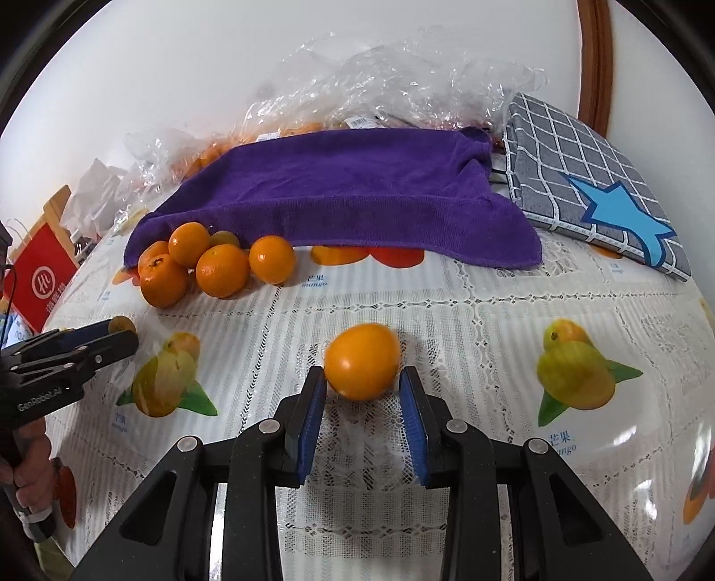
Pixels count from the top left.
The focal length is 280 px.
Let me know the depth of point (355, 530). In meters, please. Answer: 0.083 meters
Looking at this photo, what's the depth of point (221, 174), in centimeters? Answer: 31.4 centimeters
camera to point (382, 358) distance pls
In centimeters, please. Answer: 10.6 centimeters
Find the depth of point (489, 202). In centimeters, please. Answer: 15.8 centimeters
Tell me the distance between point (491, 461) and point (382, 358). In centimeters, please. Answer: 5.8 centimeters
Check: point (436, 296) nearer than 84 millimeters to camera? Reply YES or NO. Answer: NO
